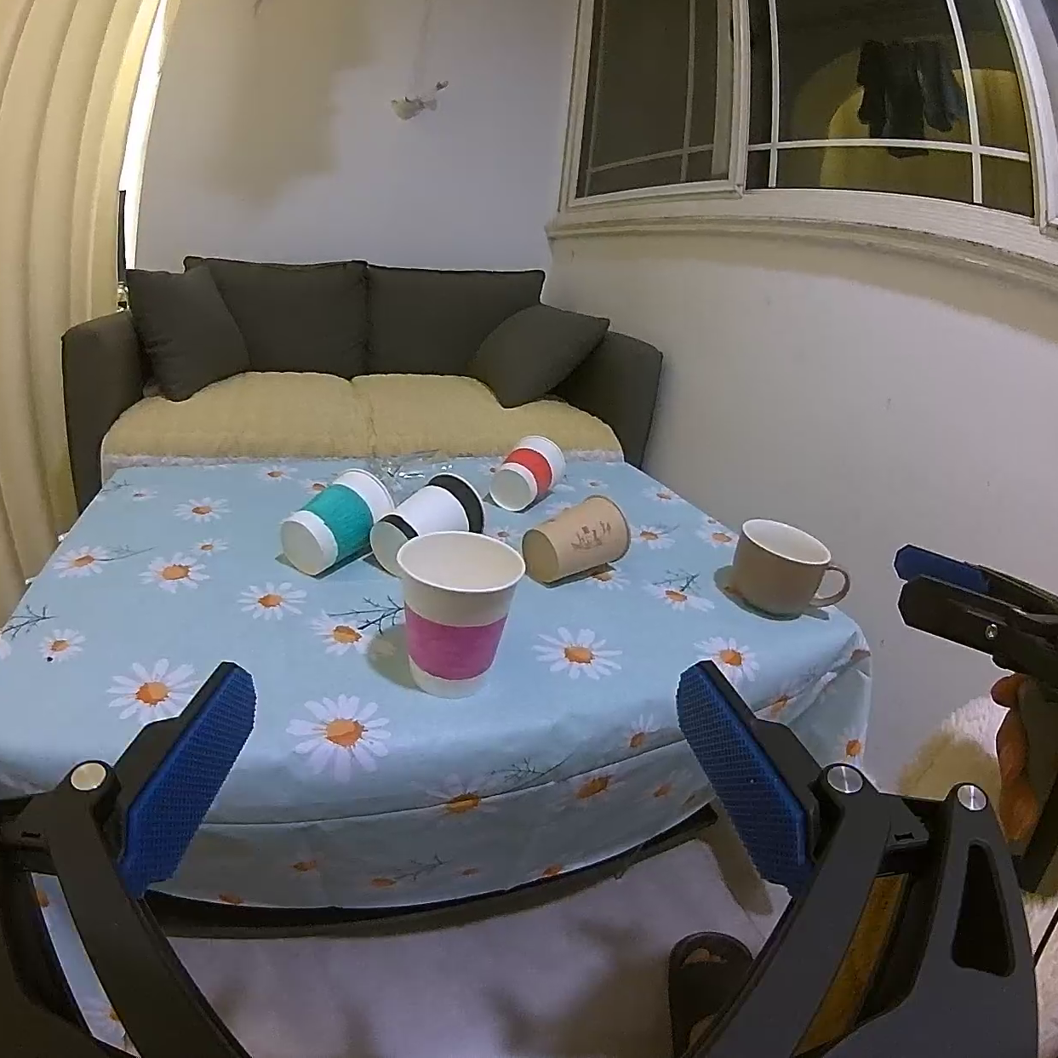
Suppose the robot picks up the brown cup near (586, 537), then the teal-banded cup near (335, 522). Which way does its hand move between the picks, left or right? left
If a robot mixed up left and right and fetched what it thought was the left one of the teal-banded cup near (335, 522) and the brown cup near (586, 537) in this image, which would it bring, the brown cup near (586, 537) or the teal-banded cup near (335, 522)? the brown cup
